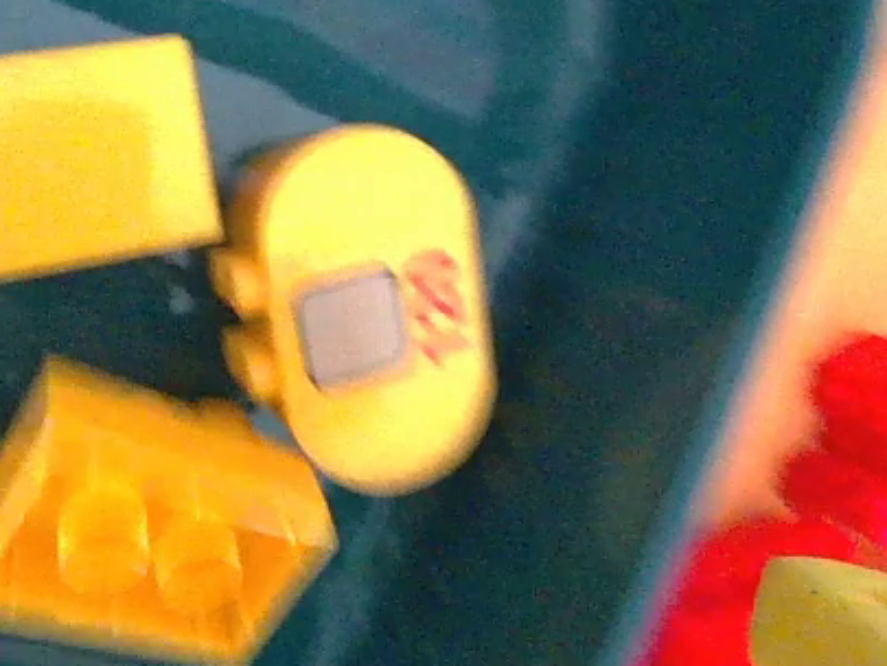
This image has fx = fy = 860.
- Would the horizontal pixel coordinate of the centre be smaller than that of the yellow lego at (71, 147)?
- no
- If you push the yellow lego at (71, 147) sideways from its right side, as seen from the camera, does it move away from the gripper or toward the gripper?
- away from the gripper
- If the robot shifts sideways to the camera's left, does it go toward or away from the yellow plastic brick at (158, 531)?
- toward
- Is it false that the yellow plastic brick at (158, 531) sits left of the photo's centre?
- no
